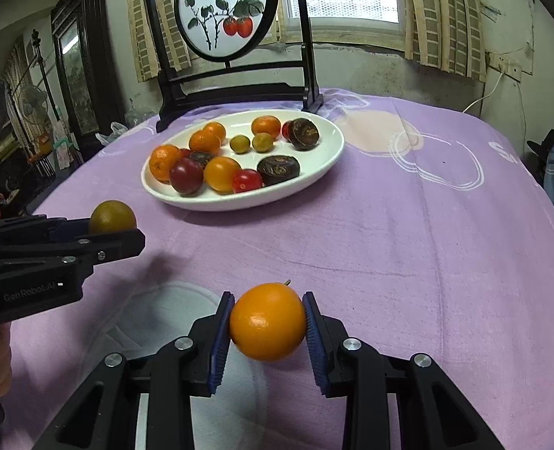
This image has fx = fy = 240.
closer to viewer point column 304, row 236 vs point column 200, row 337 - point column 200, row 337
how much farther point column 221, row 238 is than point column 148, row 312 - 0.050 m
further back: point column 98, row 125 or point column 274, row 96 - point column 98, row 125
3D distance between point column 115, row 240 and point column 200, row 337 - 0.086 m
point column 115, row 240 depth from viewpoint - 0.120 m
